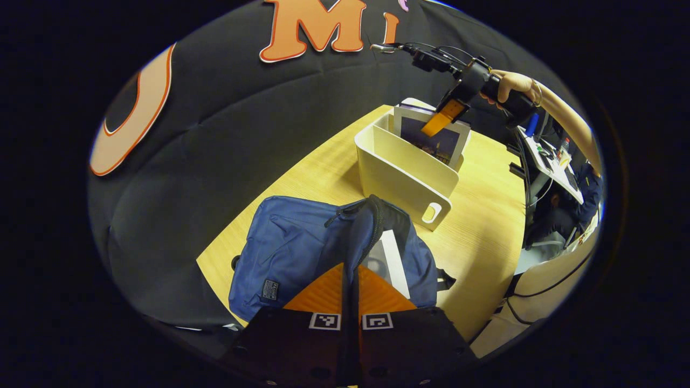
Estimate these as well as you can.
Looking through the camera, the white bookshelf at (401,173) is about 30.8 centimetres away.
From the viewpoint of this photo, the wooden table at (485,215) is 38.3 centimetres away.
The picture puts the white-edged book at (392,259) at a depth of 29.8 centimetres.
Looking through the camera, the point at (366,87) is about 56.9 centimetres away.
